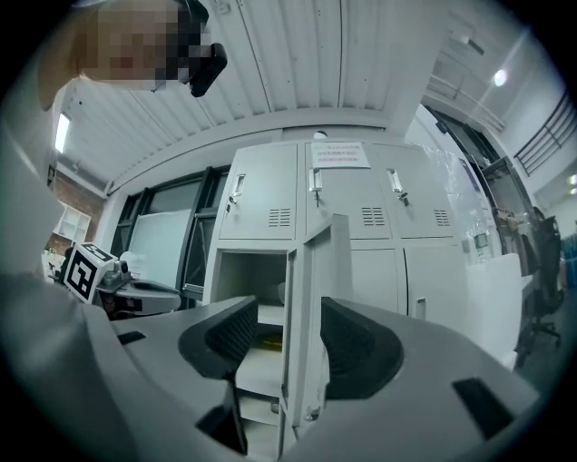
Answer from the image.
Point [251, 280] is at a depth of 656 millimeters.
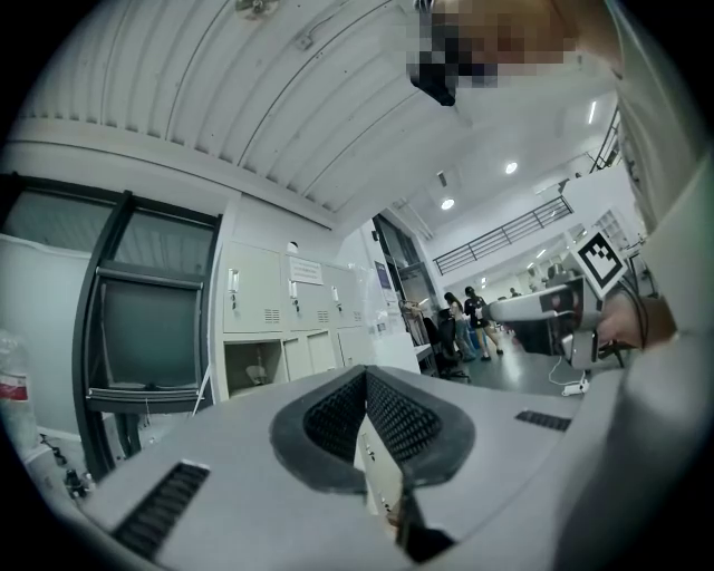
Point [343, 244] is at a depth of 2169 millimeters.
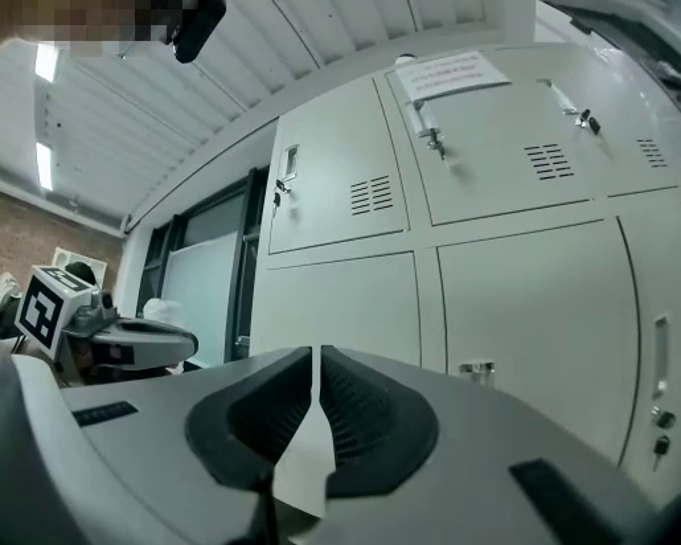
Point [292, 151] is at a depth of 410 millimeters.
